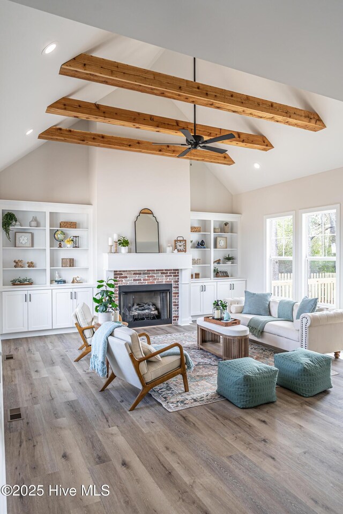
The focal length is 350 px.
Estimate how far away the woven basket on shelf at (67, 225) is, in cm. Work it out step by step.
Endpoints: (59, 224), (76, 225)
True size: about 35.6 cm
Apparent size = sqrt((76 - 59)^2 + (225 - 224)^2) = 17 px
Distance = focal length * true size / apparent size = 350 * 35.6 / 17 = 732.9 cm
